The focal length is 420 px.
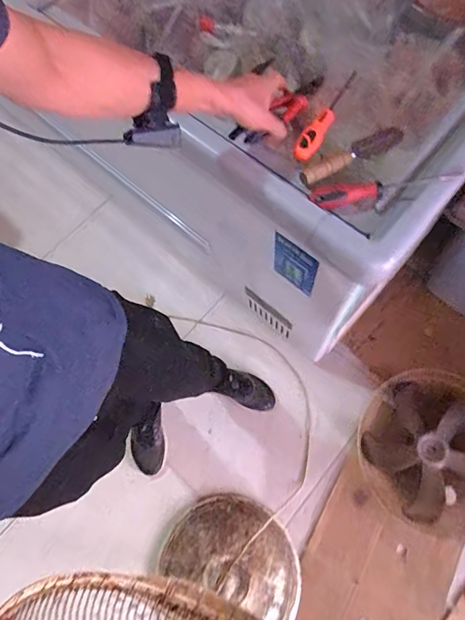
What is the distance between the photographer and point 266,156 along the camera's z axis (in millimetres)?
670

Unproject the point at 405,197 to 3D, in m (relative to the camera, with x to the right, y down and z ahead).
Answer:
(0.260, -0.170, 0.616)

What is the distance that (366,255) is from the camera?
1.914ft

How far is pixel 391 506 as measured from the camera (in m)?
1.170

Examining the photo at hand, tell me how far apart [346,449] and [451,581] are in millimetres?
383

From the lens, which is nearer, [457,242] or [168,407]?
[457,242]

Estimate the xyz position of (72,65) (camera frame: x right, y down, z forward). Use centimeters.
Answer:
(-16.7, -25.6, 43.0)

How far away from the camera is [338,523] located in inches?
47.33

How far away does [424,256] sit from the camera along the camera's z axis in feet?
3.888

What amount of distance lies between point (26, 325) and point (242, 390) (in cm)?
84.9

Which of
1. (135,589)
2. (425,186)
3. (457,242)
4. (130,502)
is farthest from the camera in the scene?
(130,502)

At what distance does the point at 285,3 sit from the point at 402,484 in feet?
4.330

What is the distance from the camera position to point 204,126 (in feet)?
2.236

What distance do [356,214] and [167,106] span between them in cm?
31.1

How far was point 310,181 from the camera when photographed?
65.1 centimetres

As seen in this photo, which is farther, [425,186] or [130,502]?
[130,502]

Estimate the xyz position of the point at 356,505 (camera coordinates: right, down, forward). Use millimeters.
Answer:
(344, 533, 1198)

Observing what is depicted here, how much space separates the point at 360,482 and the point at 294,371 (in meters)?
0.357

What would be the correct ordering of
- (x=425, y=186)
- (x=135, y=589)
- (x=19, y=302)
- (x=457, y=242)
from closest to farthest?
(x=19, y=302) → (x=135, y=589) → (x=425, y=186) → (x=457, y=242)

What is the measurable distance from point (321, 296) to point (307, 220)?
406 millimetres

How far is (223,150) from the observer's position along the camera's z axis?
26.78 inches

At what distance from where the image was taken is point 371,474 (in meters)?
1.190

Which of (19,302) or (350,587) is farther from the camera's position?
(350,587)
